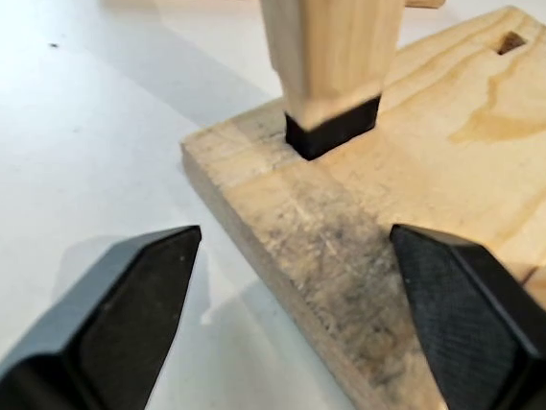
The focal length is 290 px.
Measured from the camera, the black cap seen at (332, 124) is 111 millimeters away.
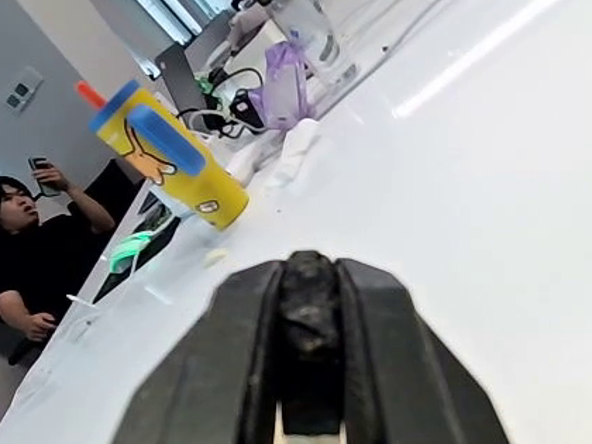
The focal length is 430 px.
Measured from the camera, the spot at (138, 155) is 539 millimeters away.
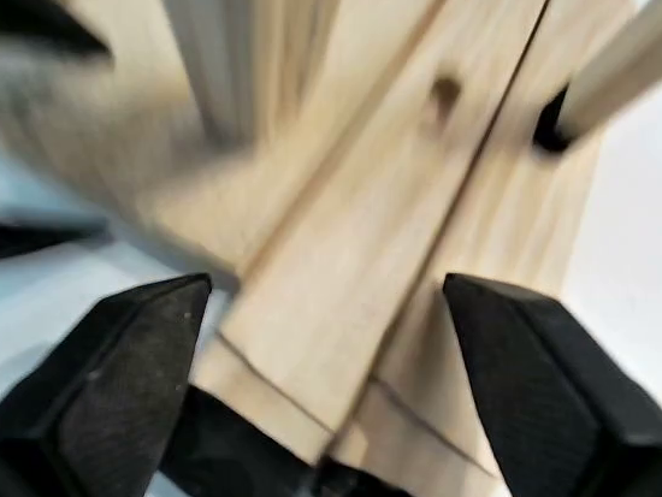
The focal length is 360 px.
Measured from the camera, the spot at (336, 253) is 102 millimeters away.
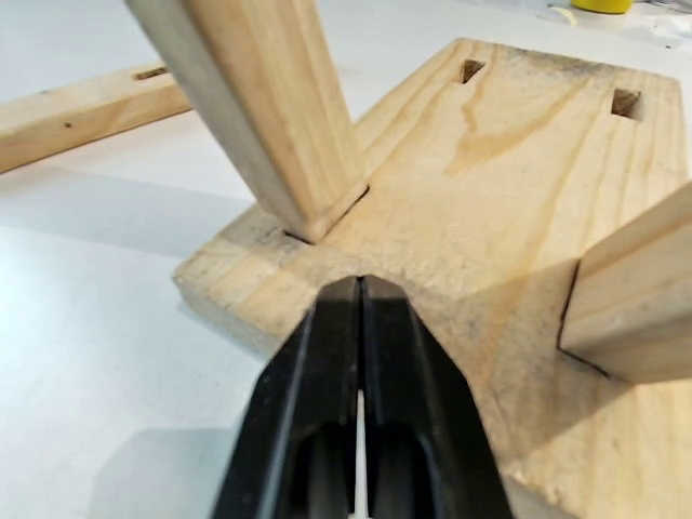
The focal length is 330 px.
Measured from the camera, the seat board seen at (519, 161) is 141 millimeters away.
